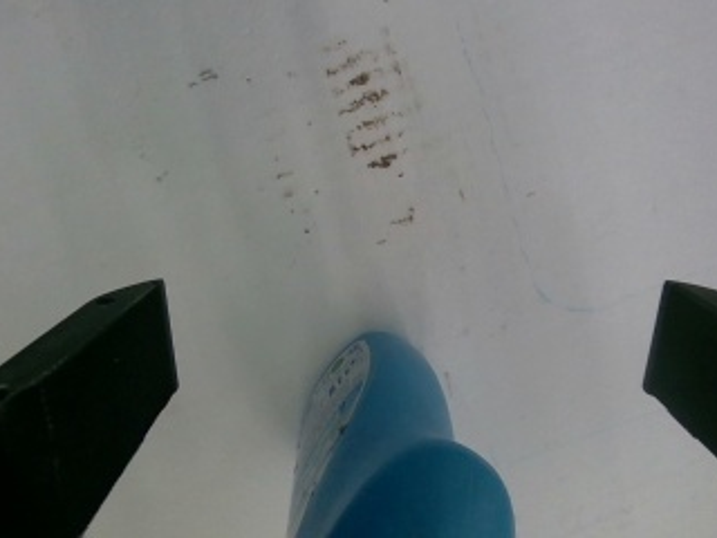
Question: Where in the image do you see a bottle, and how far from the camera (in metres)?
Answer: column 393, row 465, 0.133 m

